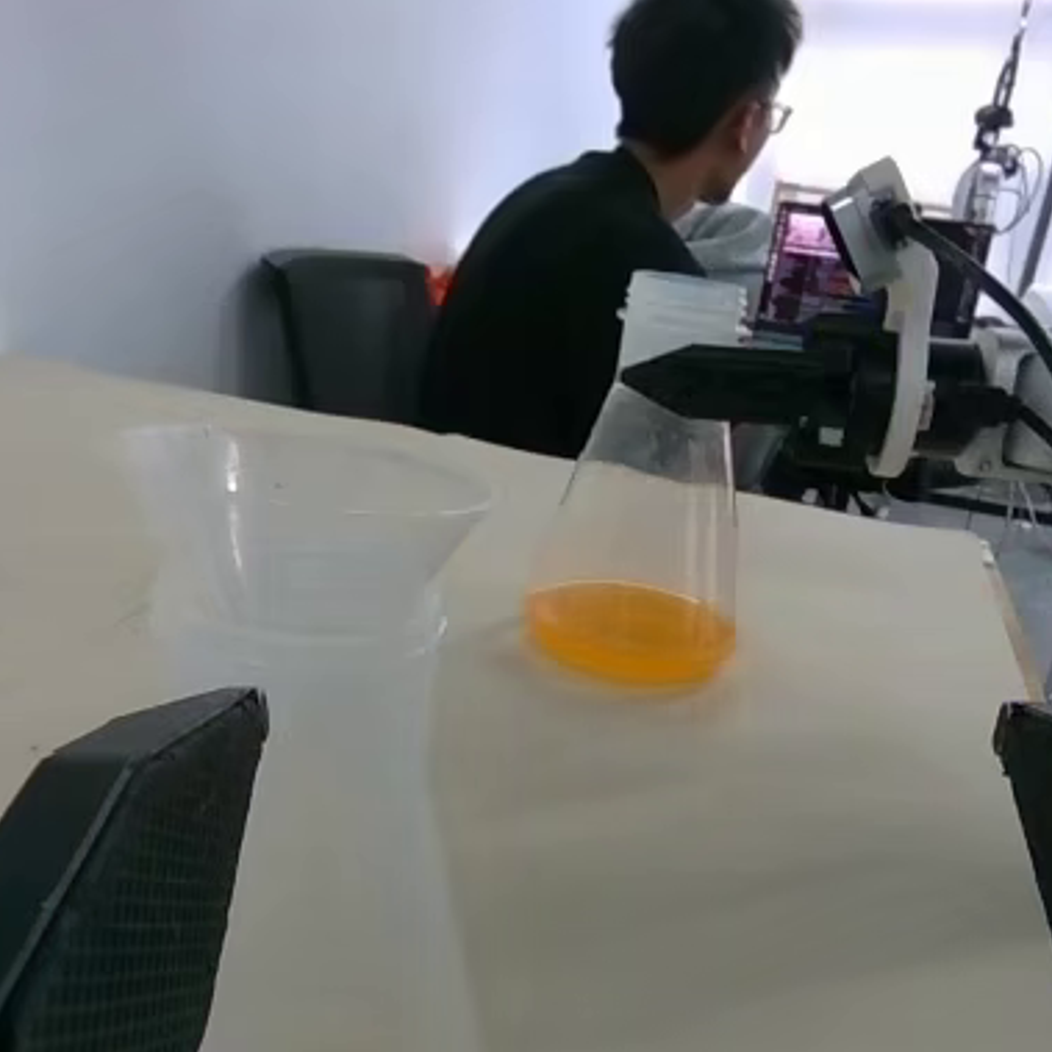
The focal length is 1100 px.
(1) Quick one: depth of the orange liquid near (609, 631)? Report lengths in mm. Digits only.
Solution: 445
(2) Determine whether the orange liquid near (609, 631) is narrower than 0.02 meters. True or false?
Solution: False.
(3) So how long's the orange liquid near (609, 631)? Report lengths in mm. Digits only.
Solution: 87
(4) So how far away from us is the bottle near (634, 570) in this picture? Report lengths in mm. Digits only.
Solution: 434
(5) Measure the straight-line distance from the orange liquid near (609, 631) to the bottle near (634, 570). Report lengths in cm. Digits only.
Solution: 2.8
